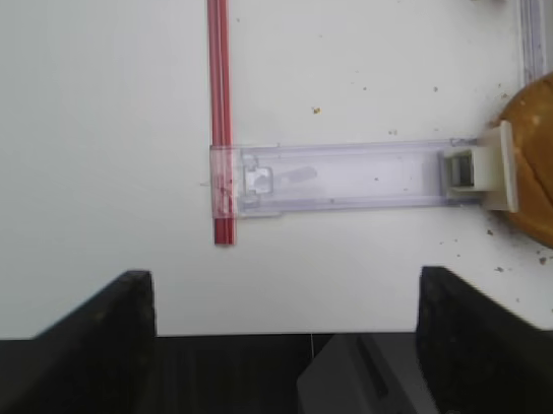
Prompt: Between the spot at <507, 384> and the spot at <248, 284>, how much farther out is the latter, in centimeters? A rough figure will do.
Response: about 19 centimeters

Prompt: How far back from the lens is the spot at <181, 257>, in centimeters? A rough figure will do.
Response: about 27 centimeters

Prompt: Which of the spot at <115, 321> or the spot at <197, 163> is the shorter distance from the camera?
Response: the spot at <115, 321>

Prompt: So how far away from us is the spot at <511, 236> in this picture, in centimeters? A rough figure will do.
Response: about 26 centimeters

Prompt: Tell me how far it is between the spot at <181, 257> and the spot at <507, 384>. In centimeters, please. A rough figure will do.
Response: about 21 centimeters

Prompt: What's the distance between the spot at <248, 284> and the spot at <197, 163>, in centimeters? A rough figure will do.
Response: about 7 centimeters

